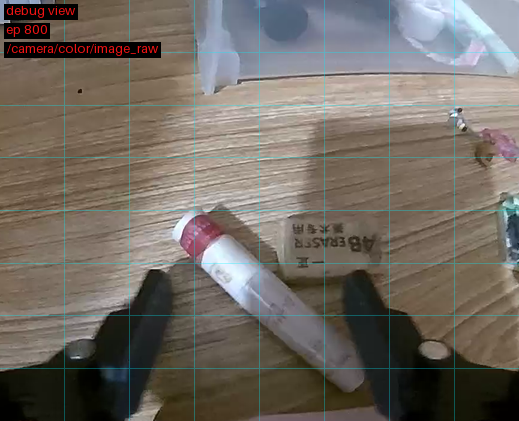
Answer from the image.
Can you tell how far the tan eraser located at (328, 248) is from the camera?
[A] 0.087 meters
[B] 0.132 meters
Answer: B
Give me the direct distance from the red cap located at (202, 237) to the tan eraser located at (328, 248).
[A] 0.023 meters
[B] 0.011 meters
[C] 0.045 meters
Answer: C
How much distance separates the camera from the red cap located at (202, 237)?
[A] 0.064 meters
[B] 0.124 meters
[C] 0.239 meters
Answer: B
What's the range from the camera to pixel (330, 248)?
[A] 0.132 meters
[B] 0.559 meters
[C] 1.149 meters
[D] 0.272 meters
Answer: A
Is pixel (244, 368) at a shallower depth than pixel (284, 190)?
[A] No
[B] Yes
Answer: B
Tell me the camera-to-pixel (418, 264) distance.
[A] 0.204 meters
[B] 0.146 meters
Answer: B
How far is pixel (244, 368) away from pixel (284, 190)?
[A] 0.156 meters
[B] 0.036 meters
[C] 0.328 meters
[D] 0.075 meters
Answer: D
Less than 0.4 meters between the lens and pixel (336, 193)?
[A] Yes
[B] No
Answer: A
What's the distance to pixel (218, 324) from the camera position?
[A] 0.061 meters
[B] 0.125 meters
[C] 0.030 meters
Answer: B
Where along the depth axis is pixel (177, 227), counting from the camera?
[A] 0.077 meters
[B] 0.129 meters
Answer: B
